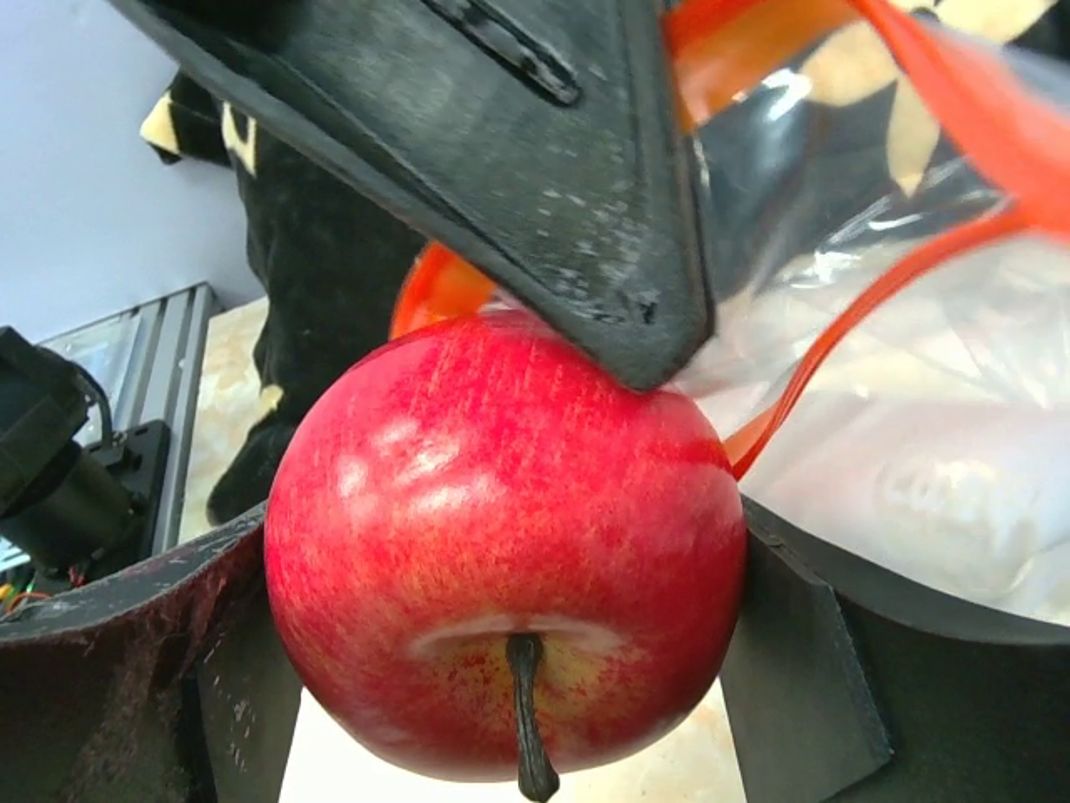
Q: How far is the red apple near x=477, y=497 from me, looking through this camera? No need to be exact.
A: The camera is 3 in from the red apple near x=477, y=497.
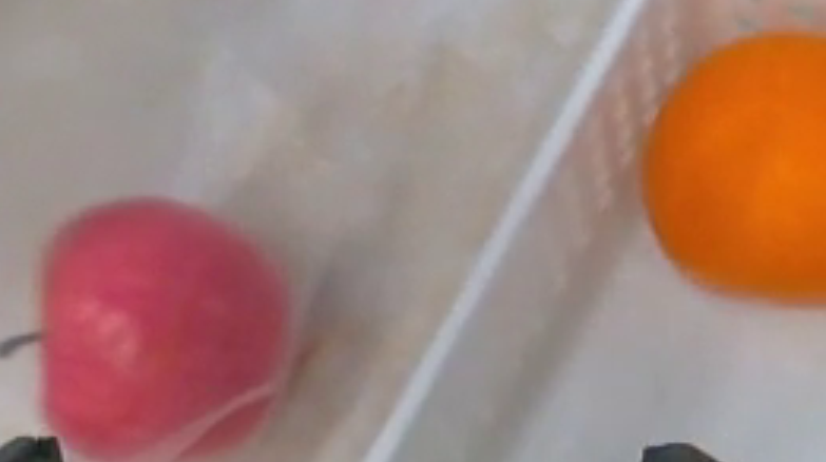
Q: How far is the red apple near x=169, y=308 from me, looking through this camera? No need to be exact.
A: The camera is 13 in from the red apple near x=169, y=308.
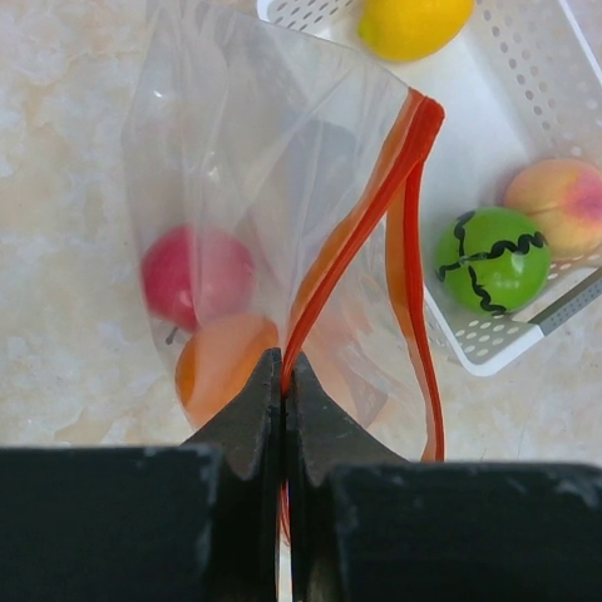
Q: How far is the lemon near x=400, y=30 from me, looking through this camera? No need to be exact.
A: The camera is 14 in from the lemon near x=400, y=30.
